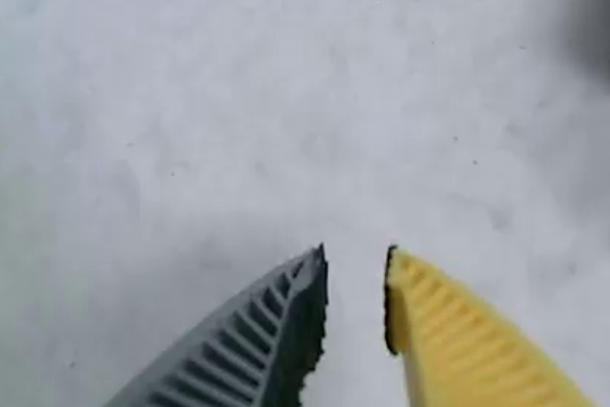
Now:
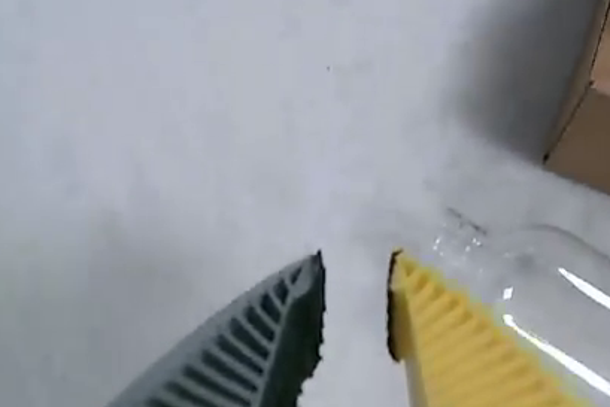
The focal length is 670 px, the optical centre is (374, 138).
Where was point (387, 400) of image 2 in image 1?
hidden
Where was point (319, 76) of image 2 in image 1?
[376, 20]
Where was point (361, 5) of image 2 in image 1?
out of view
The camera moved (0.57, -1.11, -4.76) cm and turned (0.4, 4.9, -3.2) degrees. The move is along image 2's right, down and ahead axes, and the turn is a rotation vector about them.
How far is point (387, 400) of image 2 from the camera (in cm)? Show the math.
Same point in image 1: hidden, so can't triangulate
Depth by eye ≈ 19.7 cm
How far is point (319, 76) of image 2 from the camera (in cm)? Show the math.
Same point in image 1: (376, 20)
Lens distortion: small
Corrected for the turn = (376, 20) rotated by (-0.4, -4.9, 3.2) degrees = (325, 23)
Disparity in y = 23 - 76 = -53 px
Pixels from centre = 23 - 138 = -115 px
Depth = (focal length · move down - pixels from centre · move ahead) / disparity = (670 · (-1.11) - (-115) · (-4.76)) / (-53) = (-743.7 - 547.4) / (-53) = -1291.1 / (-53) = 24.4 cm
